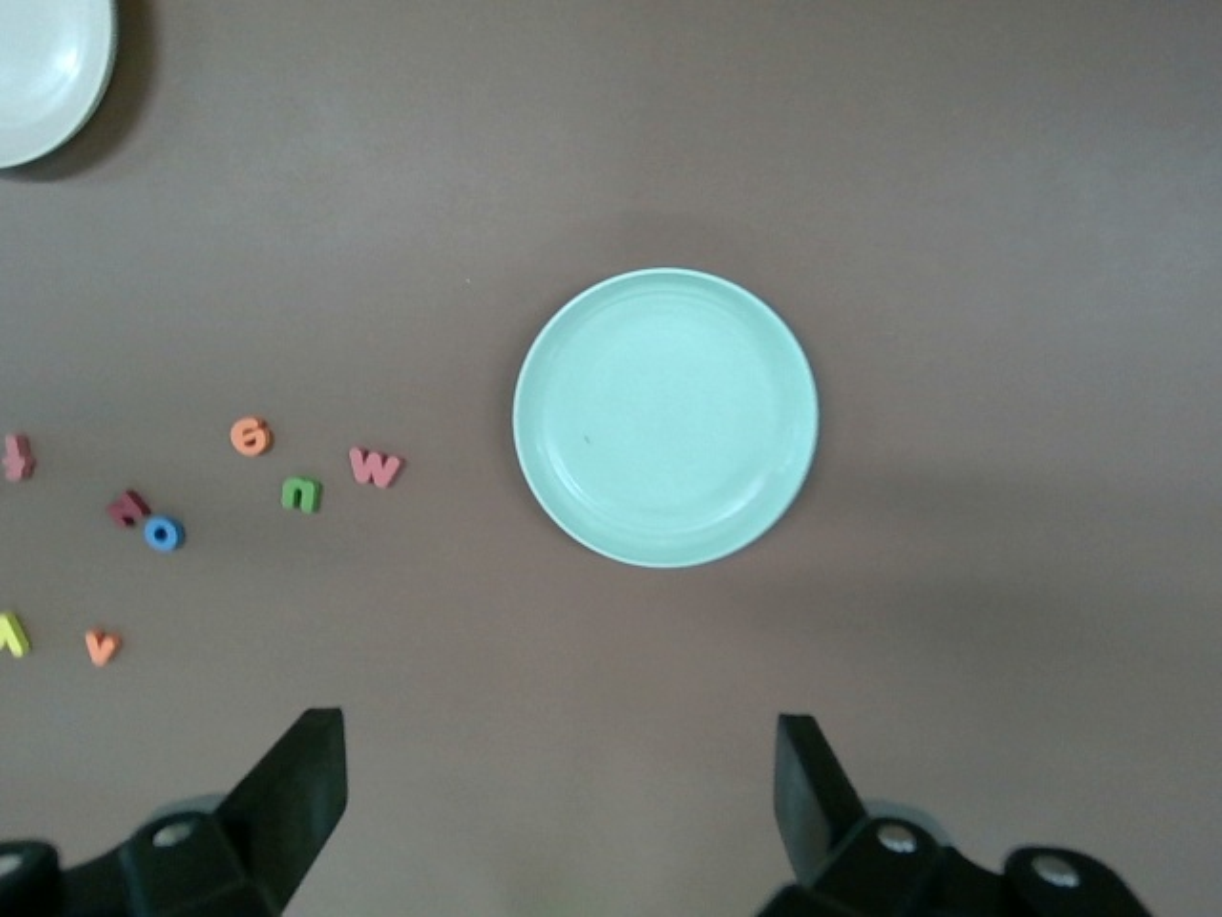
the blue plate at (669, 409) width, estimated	0.20 m
